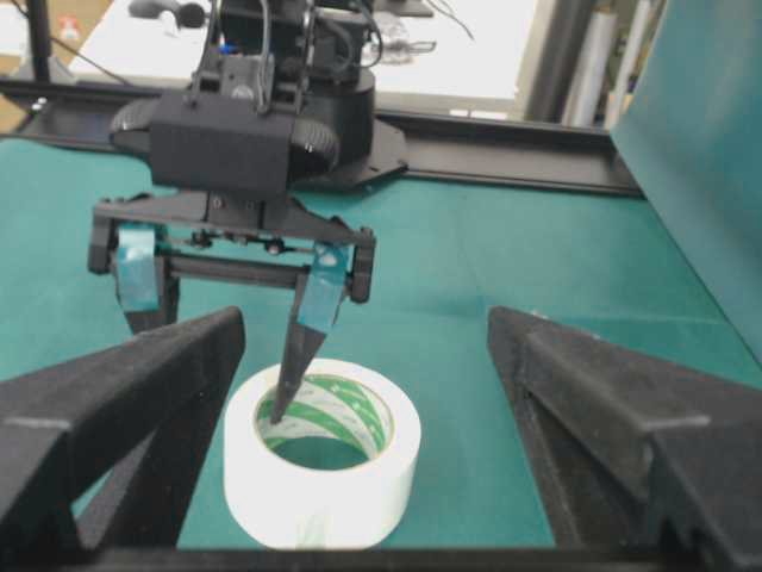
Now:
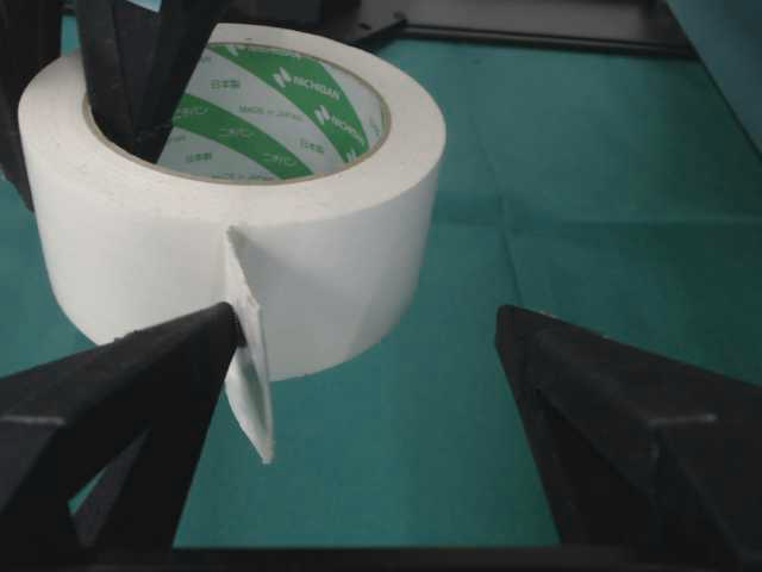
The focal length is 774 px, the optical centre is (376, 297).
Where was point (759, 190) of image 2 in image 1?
[692, 297]
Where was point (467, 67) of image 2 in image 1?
[456, 201]
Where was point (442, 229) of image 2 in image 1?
[434, 317]
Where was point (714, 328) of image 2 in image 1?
hidden
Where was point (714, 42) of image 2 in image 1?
[658, 186]
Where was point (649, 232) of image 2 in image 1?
[600, 325]
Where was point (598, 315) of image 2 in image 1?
hidden
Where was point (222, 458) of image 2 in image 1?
hidden
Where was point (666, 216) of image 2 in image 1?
[615, 314]
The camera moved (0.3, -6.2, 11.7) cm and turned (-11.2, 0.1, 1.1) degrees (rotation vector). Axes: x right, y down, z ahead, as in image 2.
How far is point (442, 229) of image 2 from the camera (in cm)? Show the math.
Match in image 1: (434, 317)
Lens distortion: small
Without the rotation = (434, 317) rotated by (11.2, -0.1, -1.1) degrees = (432, 163)
Disparity in y = 163 - 229 = -66 px
Pixels from centre = 163 - 297 = -134 px
Depth = (focal length * move down - pixels from centre * move ahead) / disparity = (774 * (-6.2) - (-134) * 11.7) / (-66) = (-4798.8 - (-1567.8)) / (-66) = -3231 / (-66) = 49.0 cm
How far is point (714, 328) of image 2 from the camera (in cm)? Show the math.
Match in image 1: hidden, so can't triangulate
Depth by eye ≈ 44.6 cm
